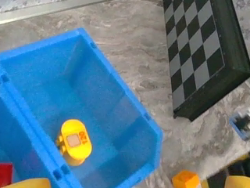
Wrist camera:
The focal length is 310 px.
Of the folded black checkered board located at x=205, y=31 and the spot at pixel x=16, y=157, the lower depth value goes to the spot at pixel x=16, y=157.
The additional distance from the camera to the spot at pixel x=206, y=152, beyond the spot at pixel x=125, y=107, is 5 inches.
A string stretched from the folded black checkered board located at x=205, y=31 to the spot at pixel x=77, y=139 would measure 12 inches.
